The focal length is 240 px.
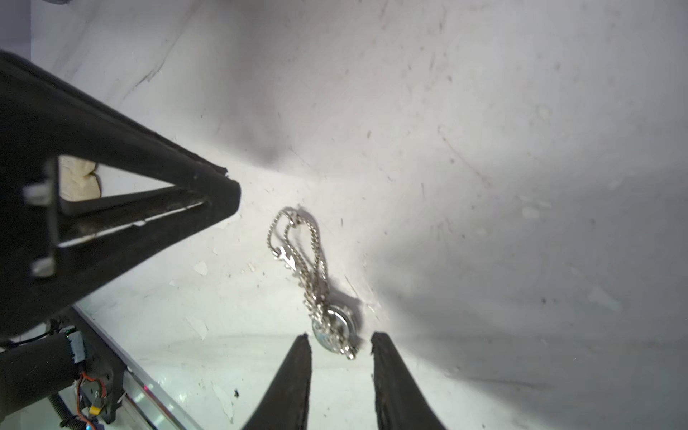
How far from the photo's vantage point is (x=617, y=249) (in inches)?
3.32

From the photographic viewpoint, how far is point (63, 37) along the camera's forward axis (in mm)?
317

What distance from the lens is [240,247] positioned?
171 millimetres

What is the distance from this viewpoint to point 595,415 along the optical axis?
88mm

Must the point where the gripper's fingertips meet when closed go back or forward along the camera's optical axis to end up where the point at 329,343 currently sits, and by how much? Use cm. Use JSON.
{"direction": "forward", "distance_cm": 4.0}

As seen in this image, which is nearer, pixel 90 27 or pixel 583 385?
pixel 583 385

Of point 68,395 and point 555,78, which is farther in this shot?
point 68,395

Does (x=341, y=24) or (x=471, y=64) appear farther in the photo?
(x=341, y=24)

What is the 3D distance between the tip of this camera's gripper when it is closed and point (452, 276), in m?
0.057

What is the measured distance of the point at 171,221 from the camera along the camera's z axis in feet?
0.317

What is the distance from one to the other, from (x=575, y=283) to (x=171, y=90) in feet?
0.931

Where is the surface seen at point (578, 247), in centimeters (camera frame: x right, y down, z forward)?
(8.8, 1.3, 8.9)

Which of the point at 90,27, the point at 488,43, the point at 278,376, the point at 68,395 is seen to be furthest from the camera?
the point at 68,395

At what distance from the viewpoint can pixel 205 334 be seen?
19.4cm

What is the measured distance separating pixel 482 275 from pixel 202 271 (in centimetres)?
19.4

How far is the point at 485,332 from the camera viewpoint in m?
0.104

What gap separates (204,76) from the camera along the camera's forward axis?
183 millimetres

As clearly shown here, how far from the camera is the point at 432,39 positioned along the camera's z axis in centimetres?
10.9

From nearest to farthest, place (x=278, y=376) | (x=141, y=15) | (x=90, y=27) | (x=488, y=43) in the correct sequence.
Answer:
1. (x=278, y=376)
2. (x=488, y=43)
3. (x=141, y=15)
4. (x=90, y=27)

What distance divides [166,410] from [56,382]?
6.46 inches

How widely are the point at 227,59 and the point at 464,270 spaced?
194 mm

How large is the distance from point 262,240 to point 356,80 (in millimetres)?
108

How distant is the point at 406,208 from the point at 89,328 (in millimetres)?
418

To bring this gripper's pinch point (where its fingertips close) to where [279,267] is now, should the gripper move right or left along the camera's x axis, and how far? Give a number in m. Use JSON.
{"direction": "left", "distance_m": 0.040}

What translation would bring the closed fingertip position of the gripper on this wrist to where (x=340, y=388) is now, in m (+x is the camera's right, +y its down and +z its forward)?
(0.000, 0.045, 0.043)

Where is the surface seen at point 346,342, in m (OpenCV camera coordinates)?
(0.004, 0.067, 0.131)

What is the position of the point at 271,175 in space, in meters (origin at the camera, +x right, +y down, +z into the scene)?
(-0.044, -0.021, 0.156)
